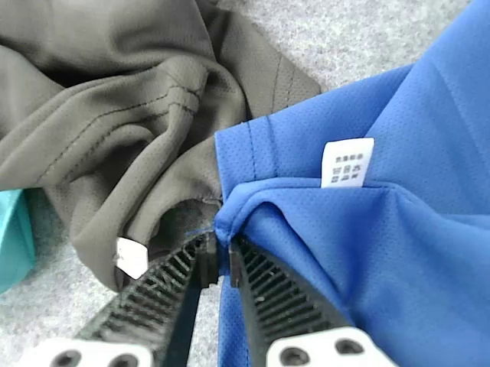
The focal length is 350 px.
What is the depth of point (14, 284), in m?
0.156
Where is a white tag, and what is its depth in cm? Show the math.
Location: (347, 161)
Opposite edges: (321, 162), (369, 162)
Span in the image = 369 - 321 = 48 px
Real span ≈ 1.4 cm
Distance = focal length × real span / span in the image = 350 × 1.4 / 48 = 10.2 cm
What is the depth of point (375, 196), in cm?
10.6
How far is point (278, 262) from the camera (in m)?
0.098
